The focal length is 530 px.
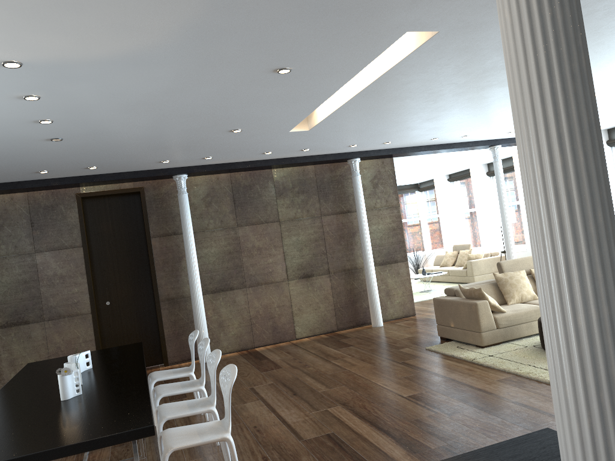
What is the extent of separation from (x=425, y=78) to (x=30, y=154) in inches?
170

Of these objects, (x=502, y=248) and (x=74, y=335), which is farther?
(x=502, y=248)

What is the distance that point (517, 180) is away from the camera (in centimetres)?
1299

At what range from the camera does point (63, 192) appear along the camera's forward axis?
26.0 feet

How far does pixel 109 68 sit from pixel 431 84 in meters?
3.11

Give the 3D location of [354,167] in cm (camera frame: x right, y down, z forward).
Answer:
(81, -109, 913)

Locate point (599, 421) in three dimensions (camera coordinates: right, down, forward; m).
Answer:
(0.57, 0.38, 1.05)

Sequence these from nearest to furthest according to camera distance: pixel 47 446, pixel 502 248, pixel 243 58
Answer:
pixel 47 446 → pixel 243 58 → pixel 502 248

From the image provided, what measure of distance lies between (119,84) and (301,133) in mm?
3101

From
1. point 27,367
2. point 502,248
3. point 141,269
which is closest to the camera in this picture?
point 27,367

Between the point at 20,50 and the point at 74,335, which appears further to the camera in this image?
the point at 74,335

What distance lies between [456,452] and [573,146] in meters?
3.24

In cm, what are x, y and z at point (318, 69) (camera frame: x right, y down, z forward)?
(9, -132, 435)

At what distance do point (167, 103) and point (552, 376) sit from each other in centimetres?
423

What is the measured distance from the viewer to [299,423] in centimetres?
480

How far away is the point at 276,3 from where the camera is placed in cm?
305

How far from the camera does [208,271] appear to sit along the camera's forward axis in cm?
852

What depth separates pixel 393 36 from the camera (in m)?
3.84

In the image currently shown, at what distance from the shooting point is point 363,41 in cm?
385

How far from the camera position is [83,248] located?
26.1 feet

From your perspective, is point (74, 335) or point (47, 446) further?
point (74, 335)

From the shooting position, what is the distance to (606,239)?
1051 millimetres

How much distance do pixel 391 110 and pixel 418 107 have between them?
0.34 meters
